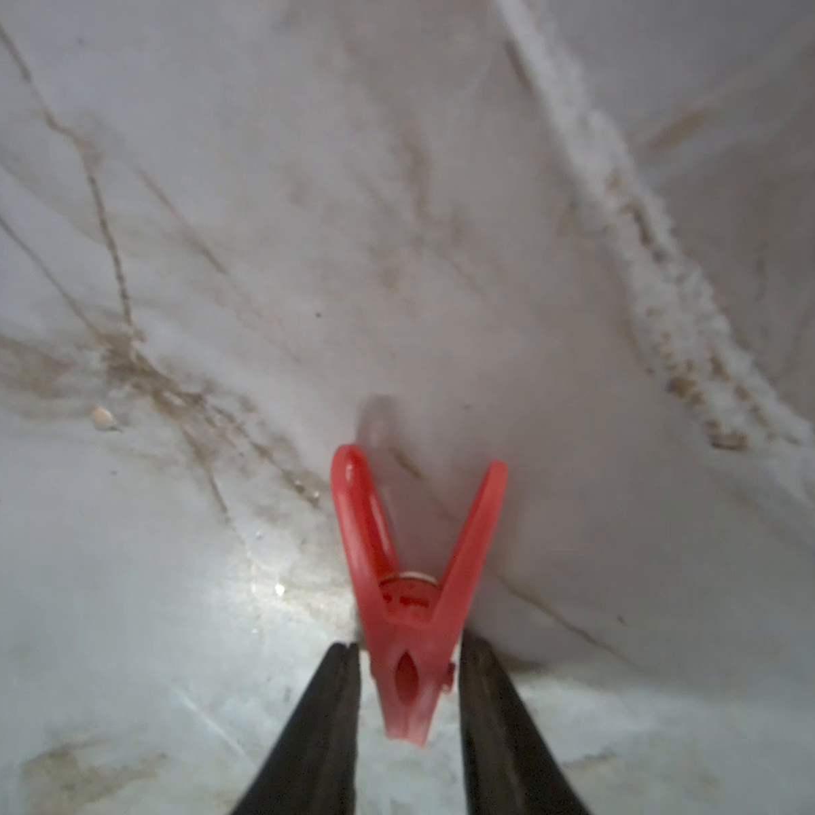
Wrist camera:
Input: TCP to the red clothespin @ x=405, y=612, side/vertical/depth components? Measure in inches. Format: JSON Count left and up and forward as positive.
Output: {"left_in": 0.1, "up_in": 0.8, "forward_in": -0.2}
